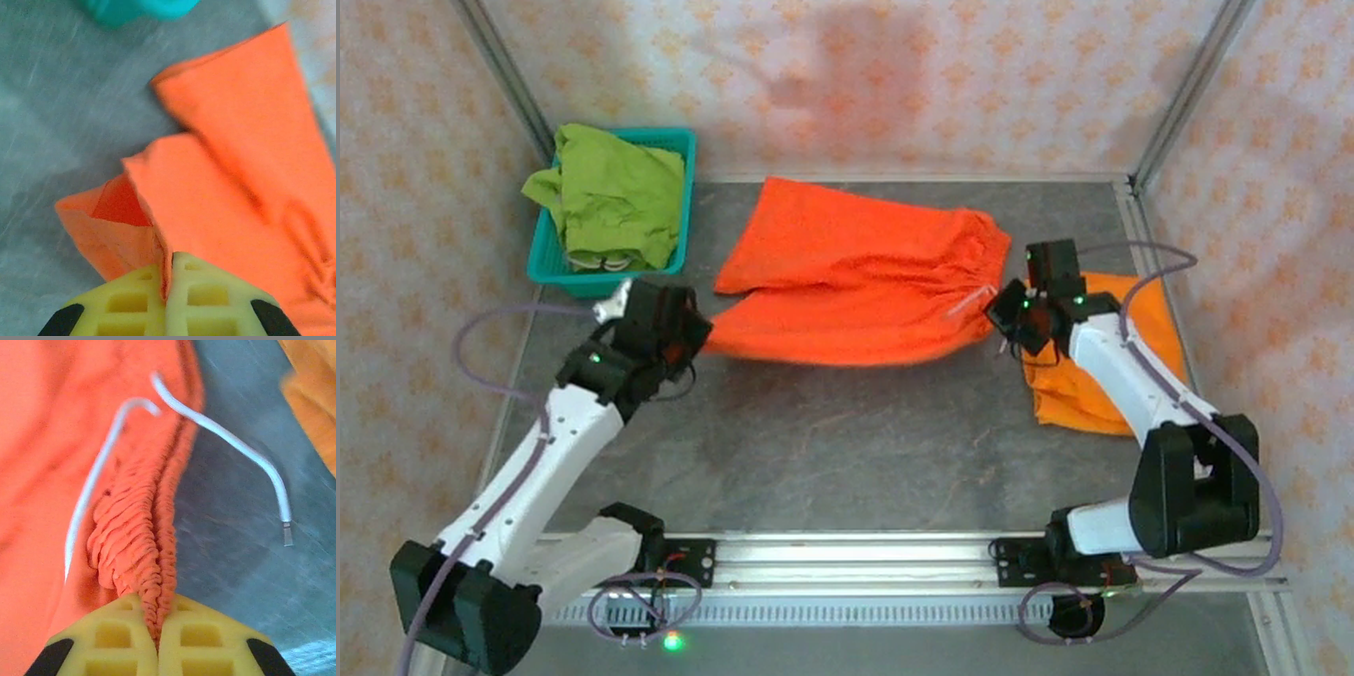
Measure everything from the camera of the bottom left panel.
How long would a straight line from the spot at <10, 424> to the white drawstring at <226, 437> be?
=> 22.3 cm.
I need the actual distance from the spot at <197, 643> to the spot at <251, 414>, not the on-screen one.
=> 15.1 cm.
Tell me by how much the spot at <24, 624> is farther from the camera than the white drawstring at <226, 437>.
=> 13.2 cm.
Say the depth of the spot at <285, 430>.
=> 17.0 cm.
So how far away from us is the spot at <1, 418> in this picture?
=> 28.2 cm.
How far away from the viewer does the spot at <15, 517> sit?
=> 30.2 cm.
